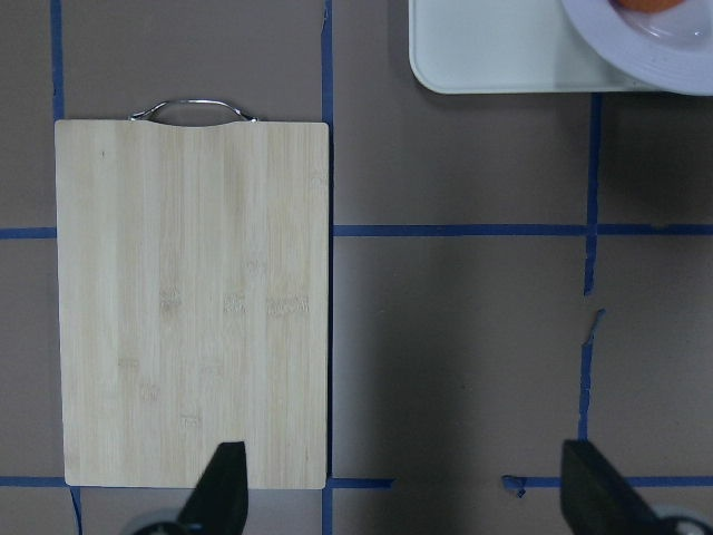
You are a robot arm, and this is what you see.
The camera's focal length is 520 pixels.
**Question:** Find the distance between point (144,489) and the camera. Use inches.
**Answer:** 19 inches

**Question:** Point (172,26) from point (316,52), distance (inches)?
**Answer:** 5 inches

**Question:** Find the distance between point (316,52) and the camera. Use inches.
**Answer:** 18 inches

